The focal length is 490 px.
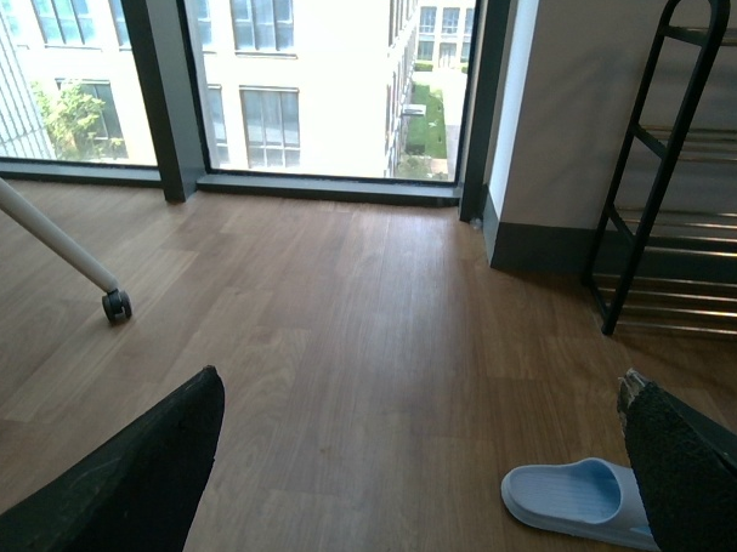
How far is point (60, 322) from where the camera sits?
91.2cm

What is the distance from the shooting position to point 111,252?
1.161 meters

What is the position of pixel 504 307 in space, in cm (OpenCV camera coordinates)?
(26.9, 6.2, 95.5)

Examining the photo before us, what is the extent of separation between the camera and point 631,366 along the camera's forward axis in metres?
0.809

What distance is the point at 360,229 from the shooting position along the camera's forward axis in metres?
1.271

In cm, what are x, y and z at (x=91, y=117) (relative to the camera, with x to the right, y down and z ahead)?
(-93.3, -53.6, 163.4)

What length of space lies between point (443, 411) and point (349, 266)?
467 mm

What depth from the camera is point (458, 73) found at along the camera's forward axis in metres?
1.419

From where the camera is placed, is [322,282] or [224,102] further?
[224,102]

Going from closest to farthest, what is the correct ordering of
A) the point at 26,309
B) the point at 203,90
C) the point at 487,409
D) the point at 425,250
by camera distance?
1. the point at 487,409
2. the point at 26,309
3. the point at 425,250
4. the point at 203,90

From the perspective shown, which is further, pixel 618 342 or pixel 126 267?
pixel 126 267

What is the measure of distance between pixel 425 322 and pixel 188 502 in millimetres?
840

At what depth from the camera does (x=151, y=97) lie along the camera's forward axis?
4.405 ft

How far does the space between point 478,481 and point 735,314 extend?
0.659m

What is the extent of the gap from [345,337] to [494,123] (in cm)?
68.9

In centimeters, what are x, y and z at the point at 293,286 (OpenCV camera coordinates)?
(-15.8, 2.3, 102.0)

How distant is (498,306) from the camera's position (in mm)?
959

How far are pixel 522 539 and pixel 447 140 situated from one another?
1213 mm

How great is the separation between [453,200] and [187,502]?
1407mm

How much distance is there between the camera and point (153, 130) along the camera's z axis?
4.551ft

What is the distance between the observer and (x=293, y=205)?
1.408 m

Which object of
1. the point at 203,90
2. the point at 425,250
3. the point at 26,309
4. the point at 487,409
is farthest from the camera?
the point at 203,90

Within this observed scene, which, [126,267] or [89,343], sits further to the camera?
[126,267]
